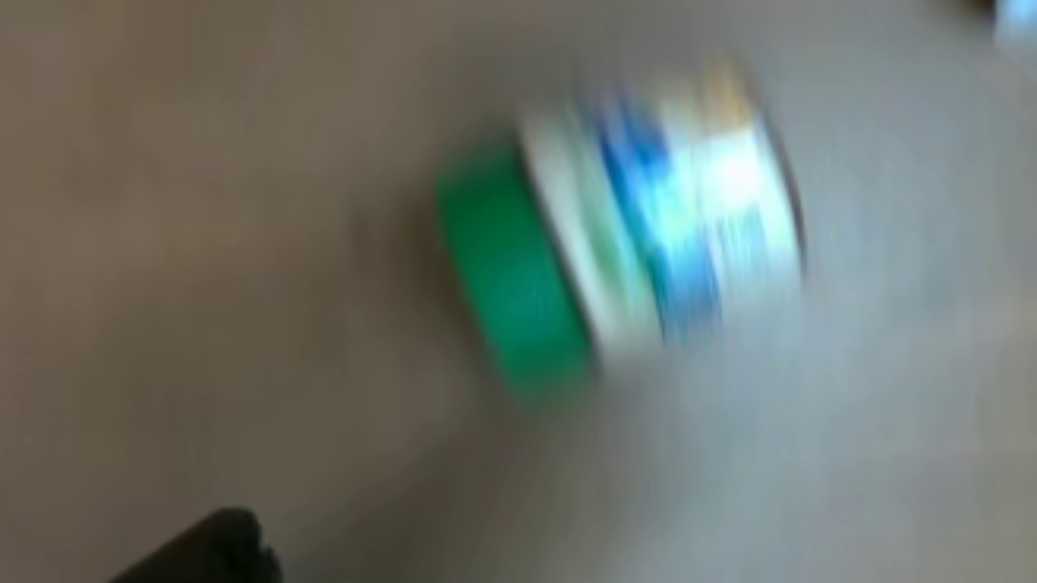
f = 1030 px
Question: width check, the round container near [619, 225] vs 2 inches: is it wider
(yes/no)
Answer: Yes

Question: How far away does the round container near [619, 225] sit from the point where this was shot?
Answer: Around 25.1 centimeters

